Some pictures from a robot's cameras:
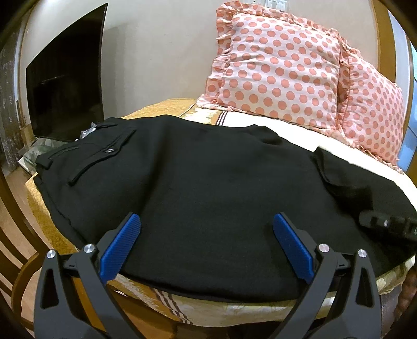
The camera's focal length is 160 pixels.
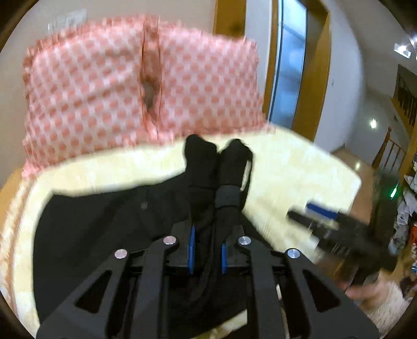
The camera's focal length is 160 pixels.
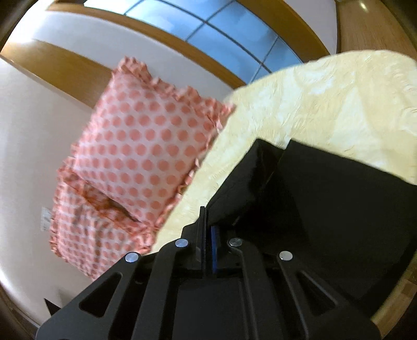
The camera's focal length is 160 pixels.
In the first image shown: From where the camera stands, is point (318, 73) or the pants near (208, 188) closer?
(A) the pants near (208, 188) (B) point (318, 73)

A

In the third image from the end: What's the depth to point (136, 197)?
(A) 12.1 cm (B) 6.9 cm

A

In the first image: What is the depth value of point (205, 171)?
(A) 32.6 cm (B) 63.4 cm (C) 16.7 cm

C

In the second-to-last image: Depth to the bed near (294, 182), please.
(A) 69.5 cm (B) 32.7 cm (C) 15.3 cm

B

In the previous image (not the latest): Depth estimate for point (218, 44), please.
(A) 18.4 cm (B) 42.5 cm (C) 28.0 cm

B

